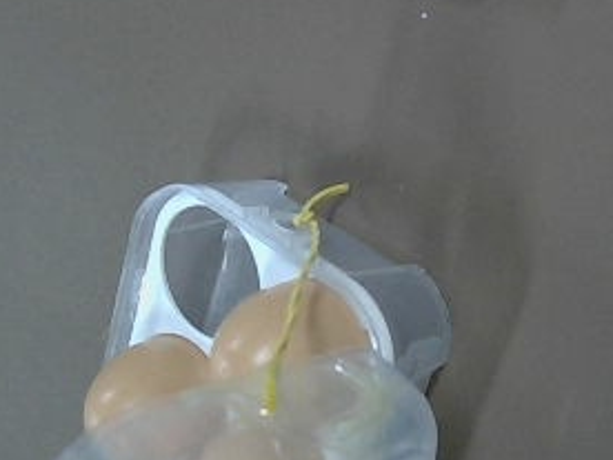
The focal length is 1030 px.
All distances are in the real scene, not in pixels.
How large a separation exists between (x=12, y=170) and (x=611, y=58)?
26.7 cm

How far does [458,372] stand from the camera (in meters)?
0.299

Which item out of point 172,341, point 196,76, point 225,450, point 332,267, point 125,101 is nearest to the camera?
point 225,450

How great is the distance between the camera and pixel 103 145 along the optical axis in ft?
1.286

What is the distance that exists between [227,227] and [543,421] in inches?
4.96

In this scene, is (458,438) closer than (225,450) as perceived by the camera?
No

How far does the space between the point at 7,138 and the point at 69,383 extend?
0.103 m

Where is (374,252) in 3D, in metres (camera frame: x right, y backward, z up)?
(0.020, -0.308, -0.007)

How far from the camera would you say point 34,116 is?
418 millimetres

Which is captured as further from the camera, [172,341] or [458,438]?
[172,341]

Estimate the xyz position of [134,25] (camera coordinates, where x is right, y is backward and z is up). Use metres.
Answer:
(-0.060, -0.370, 0.072)

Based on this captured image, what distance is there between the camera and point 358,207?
31.4 centimetres

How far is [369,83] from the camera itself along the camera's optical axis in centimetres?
30.4

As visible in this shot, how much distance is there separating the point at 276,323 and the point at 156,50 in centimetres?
13.5

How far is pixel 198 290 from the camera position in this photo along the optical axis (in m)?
0.344

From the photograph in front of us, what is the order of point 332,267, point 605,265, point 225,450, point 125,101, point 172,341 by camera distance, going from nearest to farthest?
point 225,450 < point 605,265 < point 332,267 < point 172,341 < point 125,101

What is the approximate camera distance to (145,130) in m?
0.374

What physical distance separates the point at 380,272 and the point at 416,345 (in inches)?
0.93

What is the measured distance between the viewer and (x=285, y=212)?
11.92 inches

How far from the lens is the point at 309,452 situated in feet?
0.681

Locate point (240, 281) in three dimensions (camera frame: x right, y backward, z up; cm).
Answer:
(-2.2, -35.0, -1.7)

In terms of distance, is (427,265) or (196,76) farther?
(196,76)

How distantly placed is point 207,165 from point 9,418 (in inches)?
7.14
